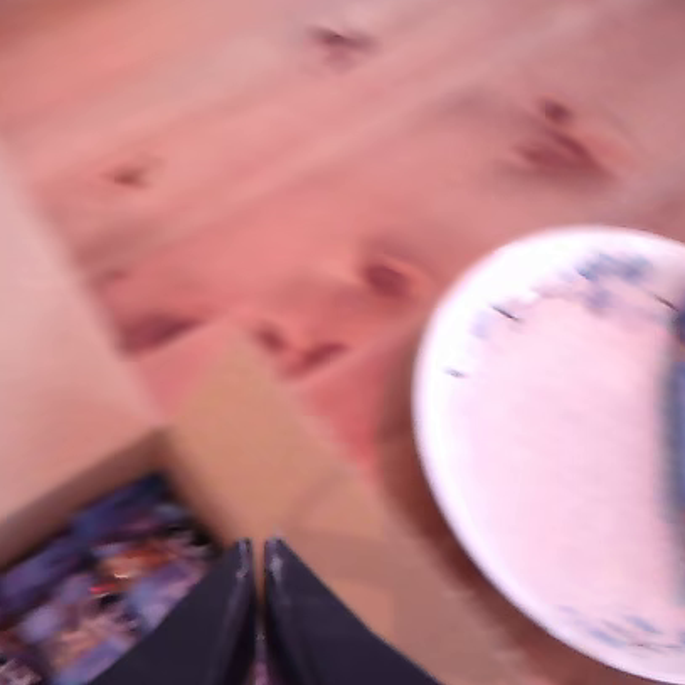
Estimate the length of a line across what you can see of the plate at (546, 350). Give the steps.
Physical size ≈ 19.3 cm
Edge pixels: (578, 227), (591, 655)
Apparent size = sqrt((591 - 578)^2 + (655 - 227)^2) = 428 px
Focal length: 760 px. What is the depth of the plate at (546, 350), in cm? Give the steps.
Distance from the camera = focal length * physical size / apparent size = 760 * 19.3 / 428 = 34.3 cm
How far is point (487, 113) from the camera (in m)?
0.421
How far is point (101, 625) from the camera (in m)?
0.271
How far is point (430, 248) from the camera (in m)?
0.386
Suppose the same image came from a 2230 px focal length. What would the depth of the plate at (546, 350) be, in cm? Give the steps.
Distance from the camera = focal length * physical size / apparent size = 2230 * 19.3 / 428 = 100.6 cm
